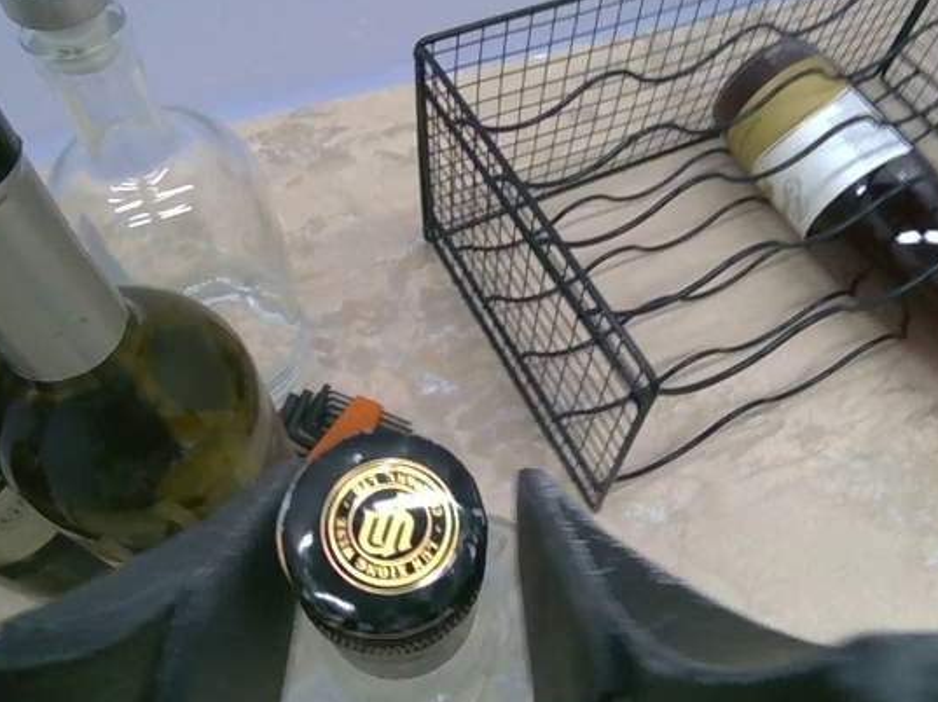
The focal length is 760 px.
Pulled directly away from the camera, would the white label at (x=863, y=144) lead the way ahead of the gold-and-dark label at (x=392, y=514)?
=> yes
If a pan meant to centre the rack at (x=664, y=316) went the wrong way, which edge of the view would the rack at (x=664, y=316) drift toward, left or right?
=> right
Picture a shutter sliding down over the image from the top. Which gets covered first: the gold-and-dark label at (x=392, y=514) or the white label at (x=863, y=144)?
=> the white label
